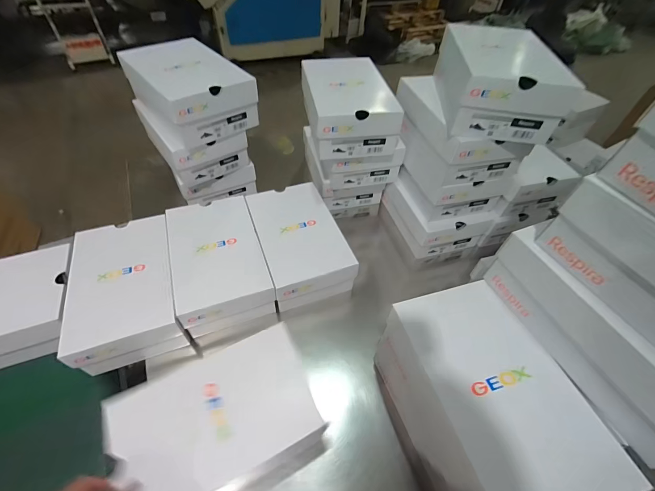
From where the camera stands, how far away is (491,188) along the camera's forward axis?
0.707m

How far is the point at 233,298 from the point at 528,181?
0.693m

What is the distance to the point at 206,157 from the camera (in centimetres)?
74.0

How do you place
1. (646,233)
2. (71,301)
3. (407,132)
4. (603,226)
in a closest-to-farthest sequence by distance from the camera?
(646,233) < (603,226) < (71,301) < (407,132)

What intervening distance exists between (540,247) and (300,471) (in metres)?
0.506

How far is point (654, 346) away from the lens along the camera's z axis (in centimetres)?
33.2

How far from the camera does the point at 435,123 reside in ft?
2.168

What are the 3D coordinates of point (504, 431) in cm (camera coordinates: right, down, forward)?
(20.9, 22.0, 36.5)

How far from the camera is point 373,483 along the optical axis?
50.4 centimetres

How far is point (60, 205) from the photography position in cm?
188.6

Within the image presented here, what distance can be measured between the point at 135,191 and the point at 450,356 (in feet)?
3.017

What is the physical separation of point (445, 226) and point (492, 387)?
41.6 cm

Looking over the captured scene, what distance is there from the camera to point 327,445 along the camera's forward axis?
53.9 cm

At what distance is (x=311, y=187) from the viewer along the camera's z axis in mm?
797

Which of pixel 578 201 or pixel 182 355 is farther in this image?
pixel 182 355

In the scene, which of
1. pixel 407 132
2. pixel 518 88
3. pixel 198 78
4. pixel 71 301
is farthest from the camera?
pixel 407 132

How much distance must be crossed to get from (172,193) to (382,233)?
0.668 m

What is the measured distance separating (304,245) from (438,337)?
34.2cm

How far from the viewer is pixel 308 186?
0.799 m

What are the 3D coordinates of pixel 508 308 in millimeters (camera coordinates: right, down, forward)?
(278, 97, 474)

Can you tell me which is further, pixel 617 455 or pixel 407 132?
pixel 407 132

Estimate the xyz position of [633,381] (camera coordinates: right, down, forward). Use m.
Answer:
(0.332, 0.148, 0.336)

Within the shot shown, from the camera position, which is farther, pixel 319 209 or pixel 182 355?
pixel 319 209
